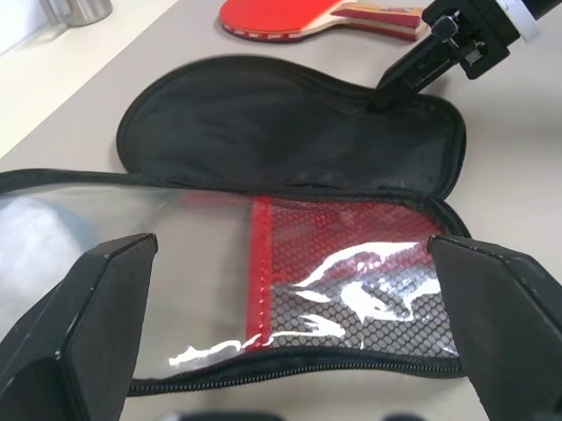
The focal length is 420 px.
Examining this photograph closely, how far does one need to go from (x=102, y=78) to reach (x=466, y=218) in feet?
1.216

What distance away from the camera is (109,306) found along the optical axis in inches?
2.79

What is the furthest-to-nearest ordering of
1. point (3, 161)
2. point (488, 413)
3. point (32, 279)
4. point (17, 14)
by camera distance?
point (17, 14) → point (3, 161) → point (32, 279) → point (488, 413)

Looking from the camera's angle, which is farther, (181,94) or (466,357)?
(181,94)

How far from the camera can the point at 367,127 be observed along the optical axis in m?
0.319

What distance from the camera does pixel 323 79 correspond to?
1.157ft

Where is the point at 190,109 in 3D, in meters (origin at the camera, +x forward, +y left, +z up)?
(0.352, 0.077, 0.086)

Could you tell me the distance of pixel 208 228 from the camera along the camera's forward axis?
273 mm

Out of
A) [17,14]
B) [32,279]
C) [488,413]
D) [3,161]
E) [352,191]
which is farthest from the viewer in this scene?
[17,14]

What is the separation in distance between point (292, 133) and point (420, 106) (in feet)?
0.326

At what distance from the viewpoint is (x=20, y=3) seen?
0.535 m

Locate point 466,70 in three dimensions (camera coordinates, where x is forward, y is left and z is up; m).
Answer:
(0.285, -0.125, 0.095)

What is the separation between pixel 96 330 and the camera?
0.216 ft

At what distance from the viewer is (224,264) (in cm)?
25.5

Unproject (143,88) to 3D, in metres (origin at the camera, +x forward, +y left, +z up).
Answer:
(0.397, 0.134, 0.119)

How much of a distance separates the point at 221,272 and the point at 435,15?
8.49 inches

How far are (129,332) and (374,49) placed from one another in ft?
1.275

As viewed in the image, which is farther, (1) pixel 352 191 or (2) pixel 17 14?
(2) pixel 17 14

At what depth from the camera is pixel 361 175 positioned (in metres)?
0.282

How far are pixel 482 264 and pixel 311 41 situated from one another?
39.1 cm

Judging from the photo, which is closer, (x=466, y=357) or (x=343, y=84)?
(x=466, y=357)

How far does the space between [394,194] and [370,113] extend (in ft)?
0.319

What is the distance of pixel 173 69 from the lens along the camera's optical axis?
37.9cm
